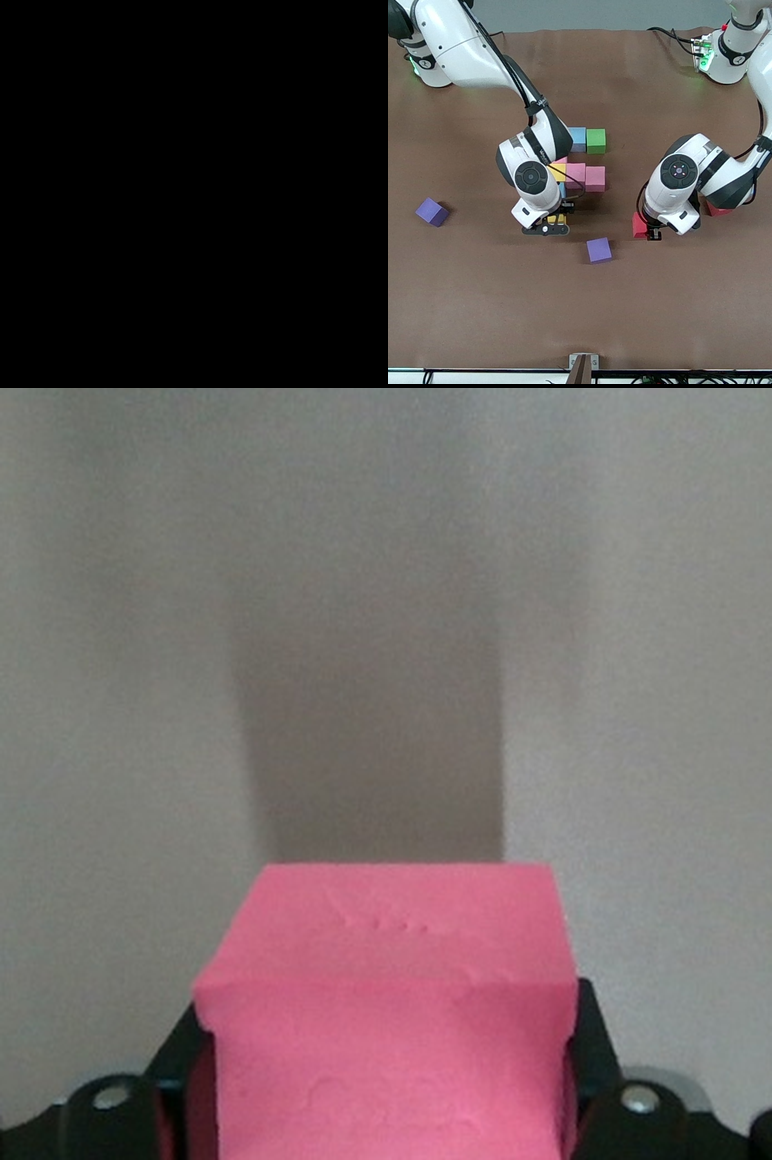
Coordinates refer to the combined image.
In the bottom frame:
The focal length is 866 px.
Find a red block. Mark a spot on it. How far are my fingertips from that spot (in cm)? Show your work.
Where the fingertips would meet: at (398, 1050), depth ≈ 16.4 cm
Red block: at (386, 1061), depth ≈ 13.4 cm
Forward = object depth − fingertip depth = 13.4 − 16.4 = -3.0 cm
Right of the fingertips ≈ 0.0 cm
Down from the fingertips ≈ -1.0 cm
Total distance = √(forward² + right² + down²) = √((-3.0)² + 0.0² + (-1.0)²) = 3.2 cm
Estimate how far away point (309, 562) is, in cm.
23.0
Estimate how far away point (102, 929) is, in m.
0.245
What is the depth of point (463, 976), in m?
0.134
